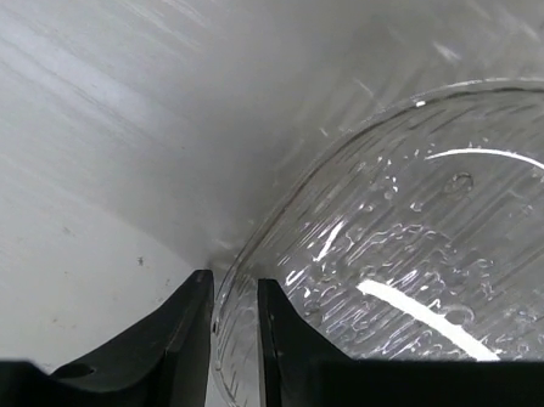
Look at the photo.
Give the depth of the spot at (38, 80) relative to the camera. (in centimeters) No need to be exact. 12 centimeters
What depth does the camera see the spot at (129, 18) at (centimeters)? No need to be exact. 11 centimeters
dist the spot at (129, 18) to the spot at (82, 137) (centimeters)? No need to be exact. 4 centimeters
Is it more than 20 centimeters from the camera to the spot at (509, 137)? No
